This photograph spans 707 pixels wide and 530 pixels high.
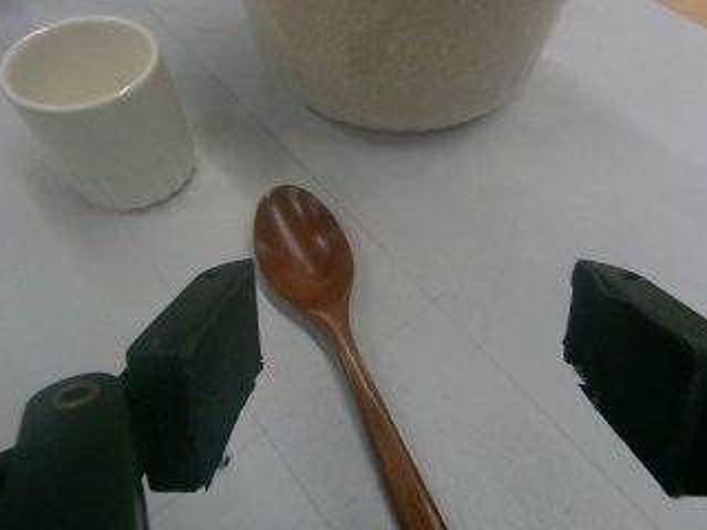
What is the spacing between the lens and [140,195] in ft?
0.769

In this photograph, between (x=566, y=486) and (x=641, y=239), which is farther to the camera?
(x=641, y=239)

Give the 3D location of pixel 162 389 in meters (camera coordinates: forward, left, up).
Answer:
(0.069, 0.027, -0.018)

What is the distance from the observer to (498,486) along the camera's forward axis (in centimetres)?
18.1

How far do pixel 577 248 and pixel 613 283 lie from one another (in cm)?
16.4

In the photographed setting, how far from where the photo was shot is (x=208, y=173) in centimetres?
26.0

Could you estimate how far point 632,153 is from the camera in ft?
0.876

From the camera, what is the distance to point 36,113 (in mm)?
190

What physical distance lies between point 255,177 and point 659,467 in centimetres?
22.5

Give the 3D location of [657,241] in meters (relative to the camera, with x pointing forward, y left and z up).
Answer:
(0.237, -0.154, 0.012)

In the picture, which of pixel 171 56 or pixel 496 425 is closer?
pixel 496 425

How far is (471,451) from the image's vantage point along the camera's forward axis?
188 mm

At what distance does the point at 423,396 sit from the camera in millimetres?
199

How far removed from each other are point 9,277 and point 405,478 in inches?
7.89

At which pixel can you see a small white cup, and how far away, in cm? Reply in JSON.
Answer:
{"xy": [104, 107], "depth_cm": 19.1}

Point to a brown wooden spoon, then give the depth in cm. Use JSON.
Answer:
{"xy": [305, 248], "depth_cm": 21.5}

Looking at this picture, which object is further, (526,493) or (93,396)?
(526,493)

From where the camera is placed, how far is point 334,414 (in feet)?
0.642

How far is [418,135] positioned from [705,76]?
0.199 metres
